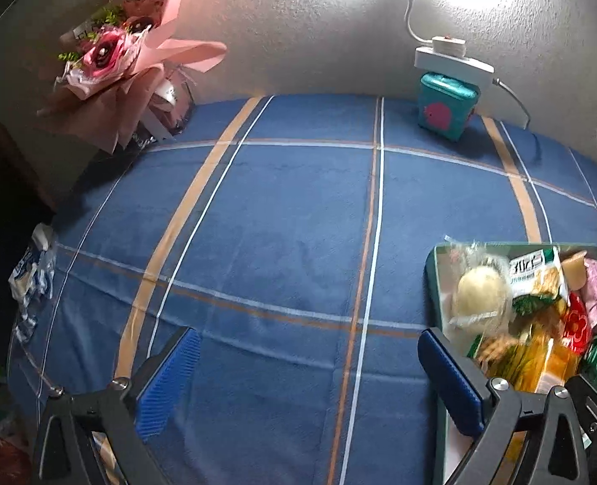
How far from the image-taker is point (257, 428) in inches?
6.68

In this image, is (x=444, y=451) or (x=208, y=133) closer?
(x=444, y=451)

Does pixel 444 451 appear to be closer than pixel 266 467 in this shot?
Yes

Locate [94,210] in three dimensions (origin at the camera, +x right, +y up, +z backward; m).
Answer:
(-0.366, 0.063, -0.356)

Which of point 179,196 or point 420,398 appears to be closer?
point 420,398

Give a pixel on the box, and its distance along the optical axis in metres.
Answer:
(433,277), 0.196 metres

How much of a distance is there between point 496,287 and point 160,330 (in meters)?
0.308

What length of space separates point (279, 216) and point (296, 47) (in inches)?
12.23

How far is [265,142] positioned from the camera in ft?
1.160

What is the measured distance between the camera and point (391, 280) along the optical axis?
0.222 metres

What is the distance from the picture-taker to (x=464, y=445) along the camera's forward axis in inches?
5.12

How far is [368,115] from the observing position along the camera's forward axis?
0.361 m

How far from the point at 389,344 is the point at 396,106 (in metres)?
0.370

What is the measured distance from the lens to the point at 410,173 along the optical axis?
0.936ft

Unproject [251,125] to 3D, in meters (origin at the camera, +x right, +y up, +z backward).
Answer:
(-0.076, 0.190, -0.386)

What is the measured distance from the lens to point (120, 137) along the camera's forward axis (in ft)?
1.029

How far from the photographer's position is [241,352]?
20.7 centimetres

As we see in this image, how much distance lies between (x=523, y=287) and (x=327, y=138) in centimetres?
29.9
